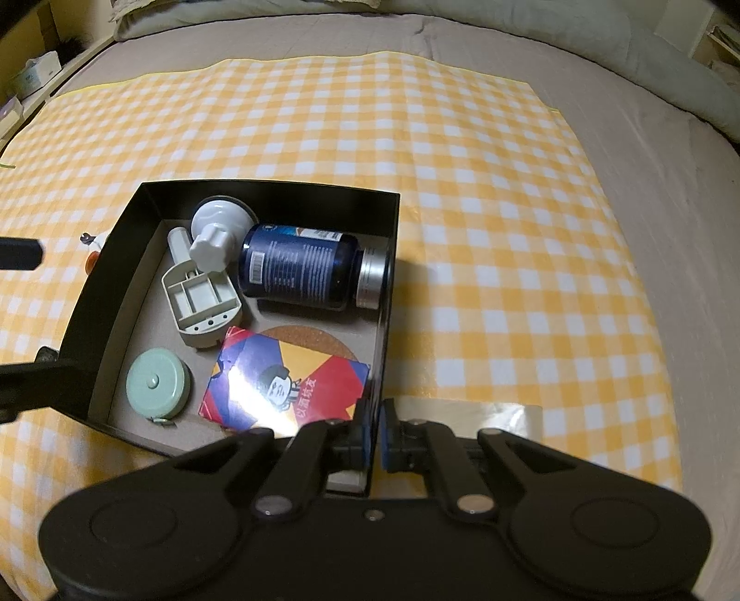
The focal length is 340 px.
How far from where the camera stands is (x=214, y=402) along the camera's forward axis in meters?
0.182

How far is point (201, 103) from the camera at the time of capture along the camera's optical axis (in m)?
0.357

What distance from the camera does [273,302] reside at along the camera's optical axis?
0.793 feet

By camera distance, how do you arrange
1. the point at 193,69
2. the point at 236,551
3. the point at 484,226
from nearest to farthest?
the point at 236,551
the point at 484,226
the point at 193,69

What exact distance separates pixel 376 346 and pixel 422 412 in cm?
5.3

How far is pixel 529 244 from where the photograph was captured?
11.42 inches

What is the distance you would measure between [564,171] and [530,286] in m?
0.205

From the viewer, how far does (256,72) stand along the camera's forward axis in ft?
1.325

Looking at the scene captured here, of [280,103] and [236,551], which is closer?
[236,551]

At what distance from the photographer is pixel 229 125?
1.125 feet

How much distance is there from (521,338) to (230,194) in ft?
0.794

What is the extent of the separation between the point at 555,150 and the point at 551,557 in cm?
47.2

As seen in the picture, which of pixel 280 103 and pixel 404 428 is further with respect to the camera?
pixel 280 103

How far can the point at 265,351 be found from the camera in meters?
0.199

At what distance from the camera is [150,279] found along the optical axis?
0.239m

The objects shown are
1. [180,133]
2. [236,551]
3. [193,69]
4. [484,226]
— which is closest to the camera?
[236,551]

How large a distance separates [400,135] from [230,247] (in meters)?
0.233

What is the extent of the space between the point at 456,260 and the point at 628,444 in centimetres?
21.6

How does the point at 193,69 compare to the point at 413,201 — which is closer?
the point at 413,201

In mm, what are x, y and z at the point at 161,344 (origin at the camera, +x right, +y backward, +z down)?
(-163, -222, 18)

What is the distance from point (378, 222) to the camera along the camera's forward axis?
230mm

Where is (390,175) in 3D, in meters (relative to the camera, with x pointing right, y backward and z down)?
(0.011, -0.310, -0.139)

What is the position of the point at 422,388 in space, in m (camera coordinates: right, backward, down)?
(0.030, -0.228, 0.045)
